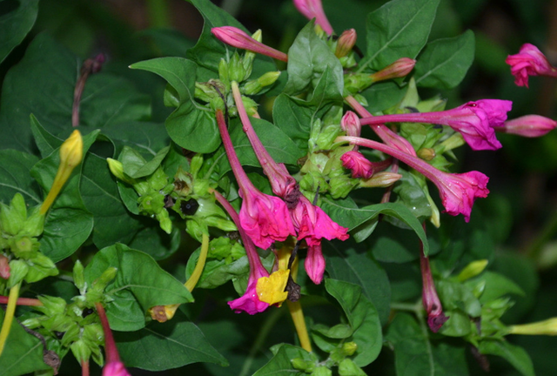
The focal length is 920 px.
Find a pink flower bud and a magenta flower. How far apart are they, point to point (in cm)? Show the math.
Pink flower bud: pixel (245, 42), depth ≈ 27.3 cm
Magenta flower: pixel (461, 120), depth ≈ 27.6 cm
Offset across the image ≈ 6.9 cm
Depth offset = 27.6 - 27.3 = 0.3 cm
Total distance = sqrt(offset across the image^2 + depth offset^2) = sqrt(6.9^2 + 0.3^2) = 6.9 cm
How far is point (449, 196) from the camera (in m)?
0.270
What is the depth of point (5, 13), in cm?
30.0
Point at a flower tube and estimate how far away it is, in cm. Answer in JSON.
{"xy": [445, 181], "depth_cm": 27.1}
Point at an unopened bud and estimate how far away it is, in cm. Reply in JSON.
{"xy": [65, 166], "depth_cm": 24.6}
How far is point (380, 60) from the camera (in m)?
0.302
